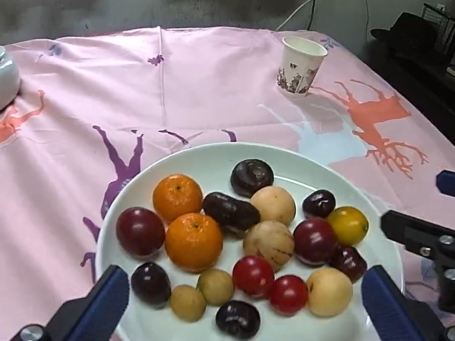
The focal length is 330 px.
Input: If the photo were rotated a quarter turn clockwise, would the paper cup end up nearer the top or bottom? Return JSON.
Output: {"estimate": "bottom"}
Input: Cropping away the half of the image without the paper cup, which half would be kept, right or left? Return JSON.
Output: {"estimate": "right"}
